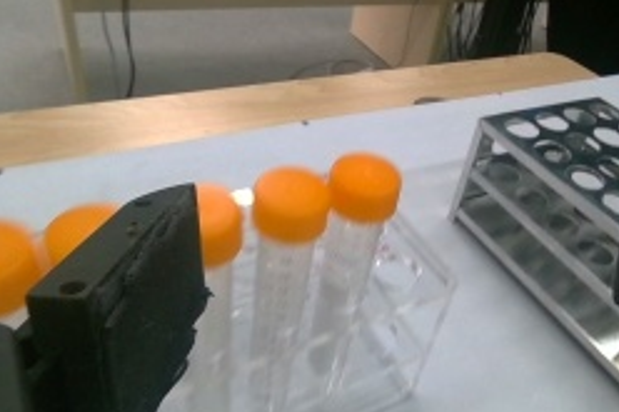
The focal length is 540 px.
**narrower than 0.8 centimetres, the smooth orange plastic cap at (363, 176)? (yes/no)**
no

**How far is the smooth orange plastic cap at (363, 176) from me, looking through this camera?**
15.5 centimetres

